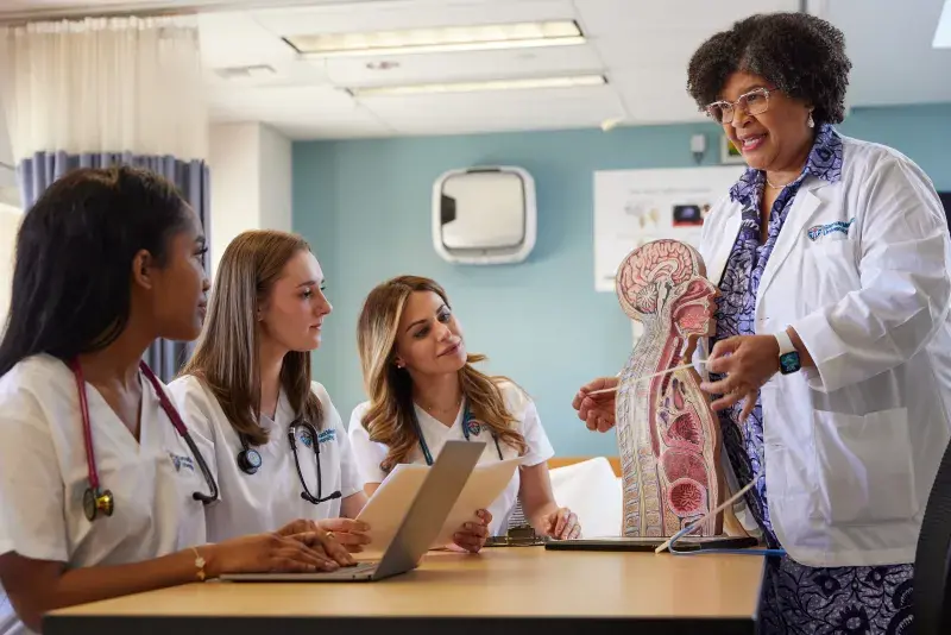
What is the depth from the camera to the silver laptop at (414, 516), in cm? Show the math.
Edges: (244, 581), (477, 442)
Physical span parallel to the image plane ≈ 35.6 cm
Apparent span = √((477 − 244)² + (581 − 442)²) = 271 px
Focal length ≈ 1150 px
Depth = focal length × physical span / apparent span = 1150 × 35.6 / 271 = 151.1 cm
